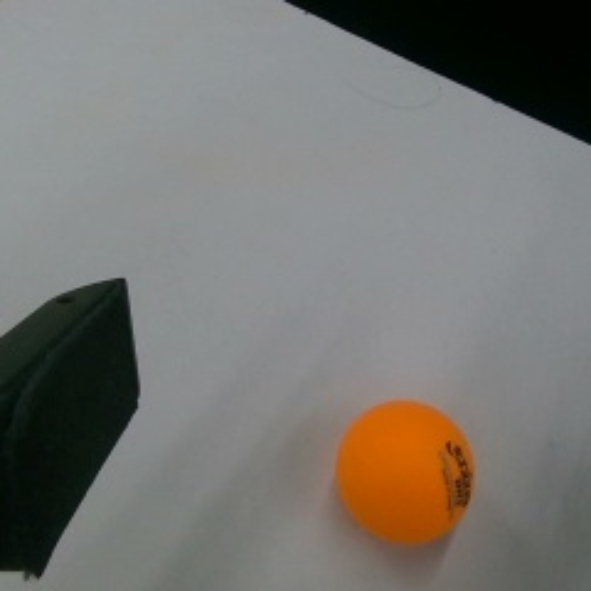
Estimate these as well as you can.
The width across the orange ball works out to 3.8 cm.
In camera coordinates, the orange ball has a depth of 14.3 cm.
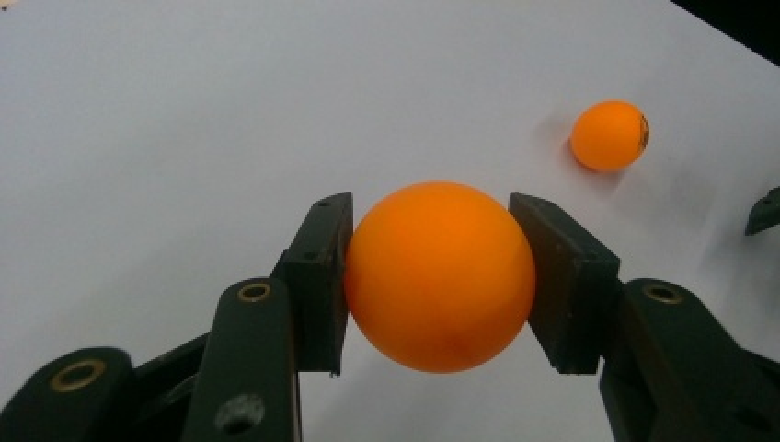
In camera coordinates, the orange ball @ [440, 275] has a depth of 8.0 cm.
